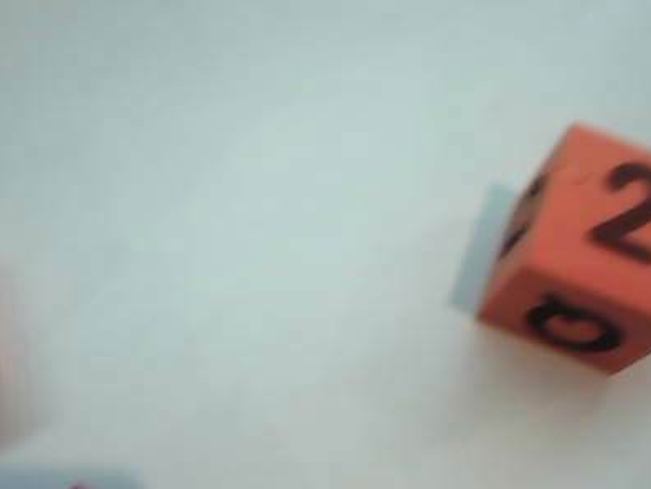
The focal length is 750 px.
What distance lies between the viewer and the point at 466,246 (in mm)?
263

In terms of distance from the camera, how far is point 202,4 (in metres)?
0.294

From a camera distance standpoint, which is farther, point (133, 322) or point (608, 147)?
point (133, 322)

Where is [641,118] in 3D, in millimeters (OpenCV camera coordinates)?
(123, -49, 291)

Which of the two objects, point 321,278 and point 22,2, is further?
point 22,2

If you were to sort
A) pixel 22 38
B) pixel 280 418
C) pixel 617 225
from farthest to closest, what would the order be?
1. pixel 22 38
2. pixel 280 418
3. pixel 617 225

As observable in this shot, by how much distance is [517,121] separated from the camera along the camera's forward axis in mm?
286

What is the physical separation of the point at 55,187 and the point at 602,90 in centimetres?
20.7

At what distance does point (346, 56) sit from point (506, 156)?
7.2 centimetres

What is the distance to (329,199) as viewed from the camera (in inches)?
10.49

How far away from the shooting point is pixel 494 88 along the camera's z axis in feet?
0.953

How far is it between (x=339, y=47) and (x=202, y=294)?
4.40 inches

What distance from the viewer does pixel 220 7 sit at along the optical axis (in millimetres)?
294

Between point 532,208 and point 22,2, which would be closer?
point 532,208

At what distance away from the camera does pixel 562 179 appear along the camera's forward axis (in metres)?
0.218

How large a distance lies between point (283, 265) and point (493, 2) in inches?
5.62

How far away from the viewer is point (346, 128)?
0.278 meters

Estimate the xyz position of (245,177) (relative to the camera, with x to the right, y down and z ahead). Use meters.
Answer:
(-0.028, -0.024, 0.267)

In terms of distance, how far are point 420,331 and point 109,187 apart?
0.383ft

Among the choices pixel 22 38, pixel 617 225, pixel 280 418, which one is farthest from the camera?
pixel 22 38

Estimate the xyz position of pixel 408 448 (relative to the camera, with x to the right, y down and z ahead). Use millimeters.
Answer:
(26, 65, 234)

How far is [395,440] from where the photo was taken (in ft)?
0.770

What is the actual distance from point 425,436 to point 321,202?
8.9cm
